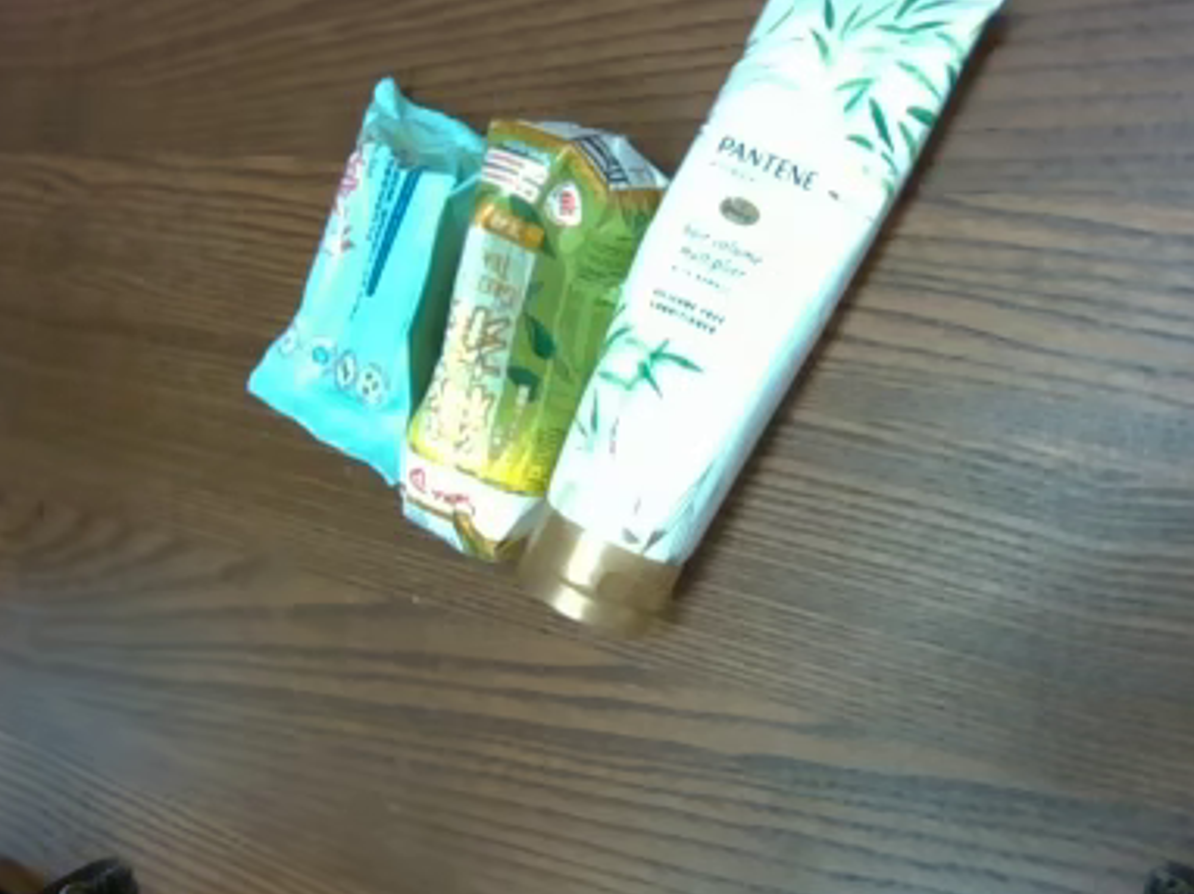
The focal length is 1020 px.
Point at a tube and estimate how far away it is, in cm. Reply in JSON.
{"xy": [842, 82], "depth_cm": 28.6}
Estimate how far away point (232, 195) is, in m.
0.424
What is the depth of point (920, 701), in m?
0.309
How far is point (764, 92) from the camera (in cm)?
29.6
